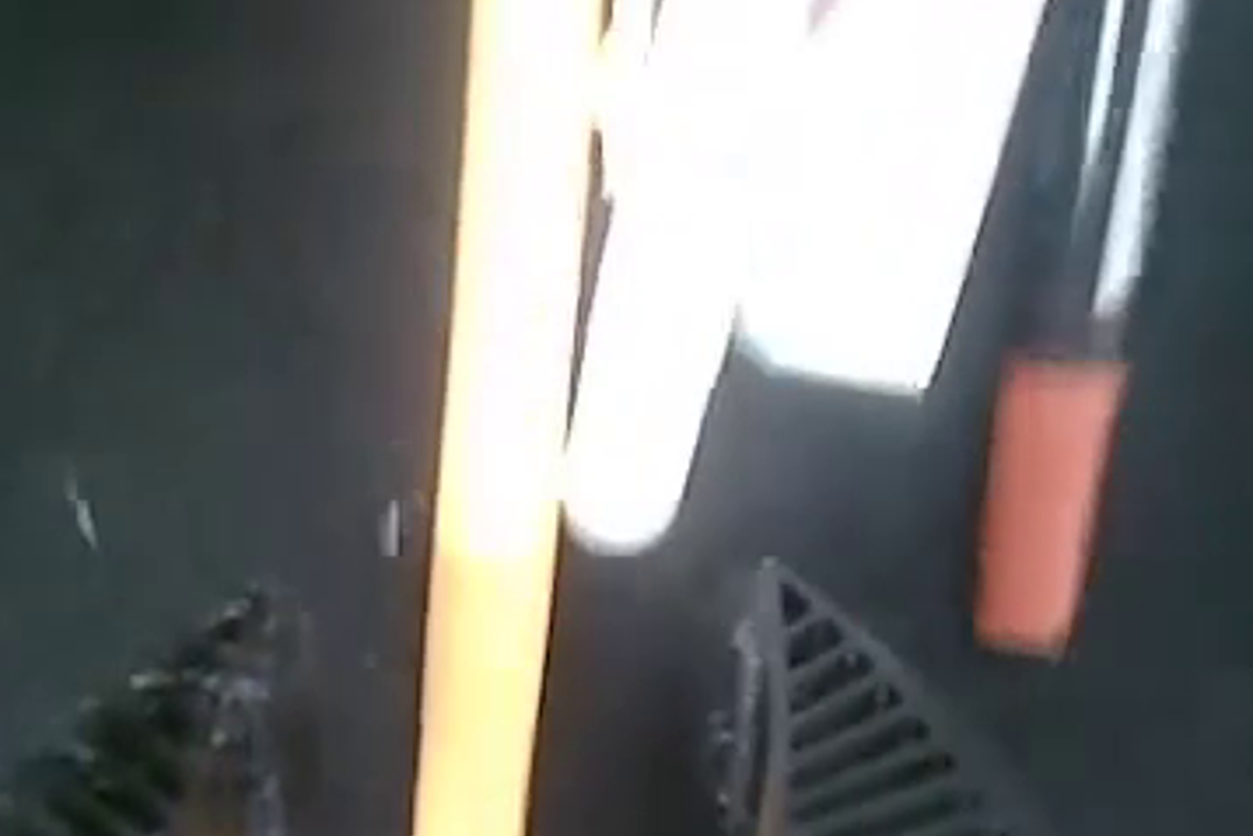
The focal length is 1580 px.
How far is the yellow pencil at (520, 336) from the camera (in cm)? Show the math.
True size ~ 1.1 cm
Opposite edges: (449, 331), (575, 340)
Size in the image = sqrt((575 - 449)**2 + (340 - 331)**2) = 126 px
Depth = focal length * true size / size in the image = 1580 * 1.1 / 126 = 13.8 cm
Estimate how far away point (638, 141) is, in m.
0.13
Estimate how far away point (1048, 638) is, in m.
0.16
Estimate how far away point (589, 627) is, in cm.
15.4
